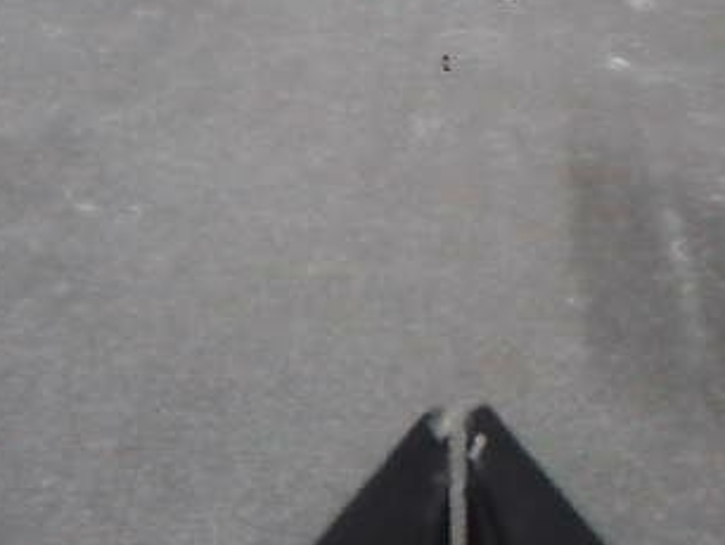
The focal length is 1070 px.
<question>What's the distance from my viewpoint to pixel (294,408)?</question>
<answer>I'd say 29.4 centimetres.</answer>
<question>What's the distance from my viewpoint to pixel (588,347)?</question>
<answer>I'd say 31.2 centimetres.</answer>
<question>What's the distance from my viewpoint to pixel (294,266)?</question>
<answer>I'd say 34.3 centimetres.</answer>
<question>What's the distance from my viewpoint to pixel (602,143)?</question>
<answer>I'd say 40.5 centimetres.</answer>
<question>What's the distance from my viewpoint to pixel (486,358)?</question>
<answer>I'd say 30.9 centimetres.</answer>
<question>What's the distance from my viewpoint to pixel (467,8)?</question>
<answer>I'd say 50.6 centimetres.</answer>
